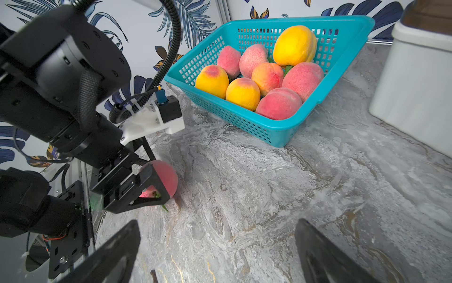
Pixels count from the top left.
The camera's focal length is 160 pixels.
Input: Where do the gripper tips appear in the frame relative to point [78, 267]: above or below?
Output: above
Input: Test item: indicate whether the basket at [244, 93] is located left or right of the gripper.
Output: right
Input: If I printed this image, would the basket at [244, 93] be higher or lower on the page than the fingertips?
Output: higher
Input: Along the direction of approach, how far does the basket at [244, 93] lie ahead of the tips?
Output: about 25.1 cm
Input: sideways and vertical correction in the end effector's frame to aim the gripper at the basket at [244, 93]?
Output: right 4.8 cm, up 2.4 cm
